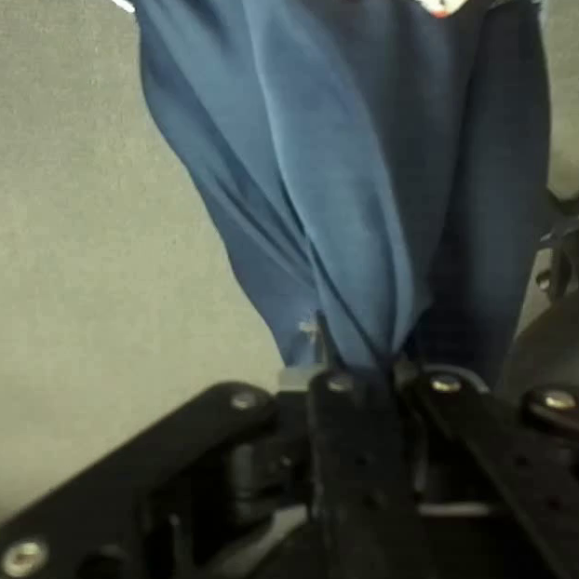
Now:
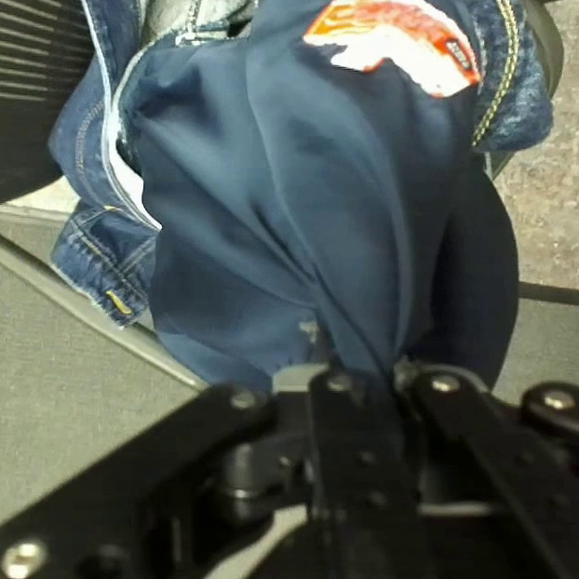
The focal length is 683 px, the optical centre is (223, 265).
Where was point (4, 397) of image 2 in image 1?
[91, 59]
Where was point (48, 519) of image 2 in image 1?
on the gripper
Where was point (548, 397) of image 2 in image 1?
on the gripper
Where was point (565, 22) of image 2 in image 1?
out of view
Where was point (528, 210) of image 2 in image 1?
out of view
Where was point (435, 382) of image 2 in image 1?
on the gripper
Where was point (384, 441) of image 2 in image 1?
on the gripper
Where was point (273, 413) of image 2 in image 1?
on the gripper
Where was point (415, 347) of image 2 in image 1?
on the gripper
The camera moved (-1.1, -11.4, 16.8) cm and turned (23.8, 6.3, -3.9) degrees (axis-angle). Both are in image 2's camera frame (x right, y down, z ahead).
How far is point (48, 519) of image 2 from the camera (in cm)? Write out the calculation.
In image 1: it moves with the camera, so can't triangulate
Depth by eye ≈ 9.1 cm
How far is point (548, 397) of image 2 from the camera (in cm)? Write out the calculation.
In image 1: it moves with the camera, so can't triangulate
Depth by eye ≈ 12.1 cm
